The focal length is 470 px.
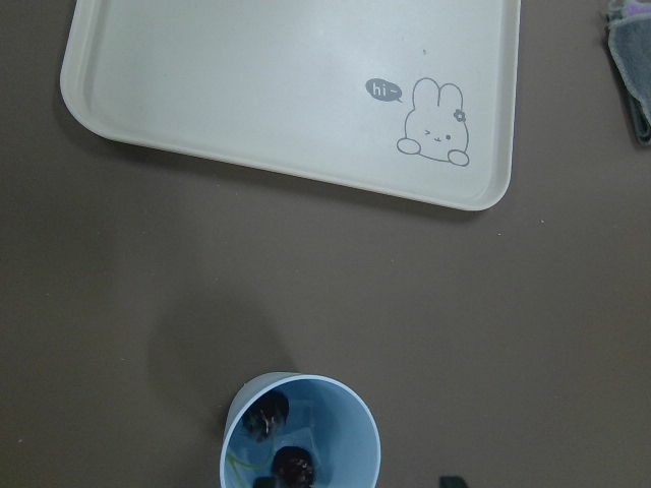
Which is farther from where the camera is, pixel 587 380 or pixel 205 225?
pixel 587 380

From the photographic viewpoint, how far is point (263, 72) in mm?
317

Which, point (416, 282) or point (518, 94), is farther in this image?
point (518, 94)

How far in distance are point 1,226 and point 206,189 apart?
115 mm

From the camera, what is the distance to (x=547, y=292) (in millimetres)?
367

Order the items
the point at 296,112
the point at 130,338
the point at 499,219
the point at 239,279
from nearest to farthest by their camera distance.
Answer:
the point at 130,338 → the point at 239,279 → the point at 296,112 → the point at 499,219

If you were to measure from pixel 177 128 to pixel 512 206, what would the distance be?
0.821 feet

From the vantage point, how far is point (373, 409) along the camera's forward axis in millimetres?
316

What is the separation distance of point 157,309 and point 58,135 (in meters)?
0.117

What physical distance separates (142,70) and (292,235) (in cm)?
13.9

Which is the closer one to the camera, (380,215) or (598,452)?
(380,215)

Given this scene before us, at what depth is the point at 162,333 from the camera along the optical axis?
0.926 feet

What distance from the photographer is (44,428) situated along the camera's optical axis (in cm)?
25.9

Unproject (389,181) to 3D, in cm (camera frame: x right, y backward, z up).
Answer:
(4.5, -33.5, 4.6)

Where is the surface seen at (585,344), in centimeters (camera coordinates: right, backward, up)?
(20.4, -37.1, -7.7)

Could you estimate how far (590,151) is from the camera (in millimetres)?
395

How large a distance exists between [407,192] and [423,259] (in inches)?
1.94

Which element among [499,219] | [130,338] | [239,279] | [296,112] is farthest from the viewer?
[499,219]

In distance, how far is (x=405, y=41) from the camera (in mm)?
352

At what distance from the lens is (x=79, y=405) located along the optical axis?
10.44 inches

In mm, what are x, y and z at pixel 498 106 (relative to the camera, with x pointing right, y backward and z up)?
(136, -371, 110)

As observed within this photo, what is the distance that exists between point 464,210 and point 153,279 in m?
0.223

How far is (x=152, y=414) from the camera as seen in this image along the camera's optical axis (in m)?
0.276
